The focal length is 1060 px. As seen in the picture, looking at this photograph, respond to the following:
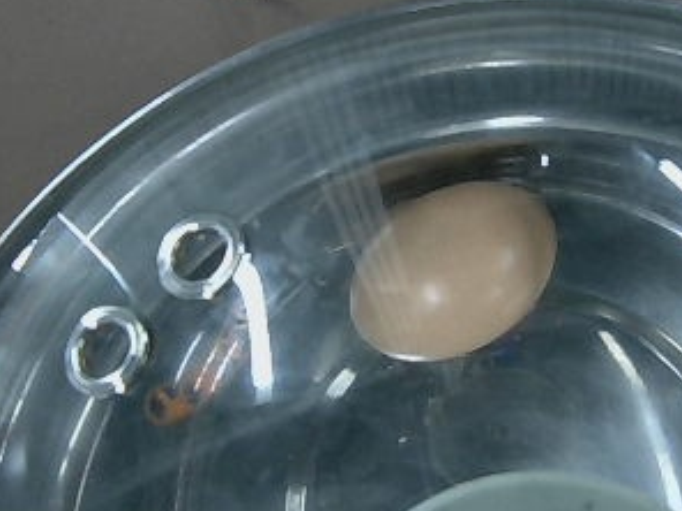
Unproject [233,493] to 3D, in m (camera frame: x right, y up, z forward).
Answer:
(-0.027, -0.061, 0.278)

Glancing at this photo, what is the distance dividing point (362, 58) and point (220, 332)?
0.245 feet

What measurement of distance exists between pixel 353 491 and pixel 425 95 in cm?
12.4

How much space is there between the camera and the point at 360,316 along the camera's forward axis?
279 millimetres

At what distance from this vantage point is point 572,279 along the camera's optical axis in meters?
0.282

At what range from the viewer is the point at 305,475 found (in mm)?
293

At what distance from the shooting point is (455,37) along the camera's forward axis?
214mm

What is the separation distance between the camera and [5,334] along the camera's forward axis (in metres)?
0.221

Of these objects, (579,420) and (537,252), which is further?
(579,420)

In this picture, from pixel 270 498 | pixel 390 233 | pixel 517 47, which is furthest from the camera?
pixel 270 498

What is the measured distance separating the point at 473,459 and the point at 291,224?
9.9 centimetres

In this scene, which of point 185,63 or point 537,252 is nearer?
point 537,252

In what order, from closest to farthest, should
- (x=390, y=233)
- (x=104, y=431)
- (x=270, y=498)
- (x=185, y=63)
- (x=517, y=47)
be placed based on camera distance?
(x=517, y=47) < (x=104, y=431) < (x=390, y=233) < (x=270, y=498) < (x=185, y=63)

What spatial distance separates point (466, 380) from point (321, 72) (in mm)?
118

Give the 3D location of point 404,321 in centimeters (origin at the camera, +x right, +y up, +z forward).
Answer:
(1.7, -1.7, 28.0)

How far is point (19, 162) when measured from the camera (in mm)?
364

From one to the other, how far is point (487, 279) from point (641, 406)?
0.063m

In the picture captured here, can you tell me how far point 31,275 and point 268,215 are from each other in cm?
5.0

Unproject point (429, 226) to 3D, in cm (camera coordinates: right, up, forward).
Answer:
(2.2, 0.7, 26.1)

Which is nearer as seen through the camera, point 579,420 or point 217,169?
point 217,169

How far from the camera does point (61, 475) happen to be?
233 millimetres

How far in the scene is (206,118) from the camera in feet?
0.720

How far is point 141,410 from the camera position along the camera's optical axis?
24.5 cm
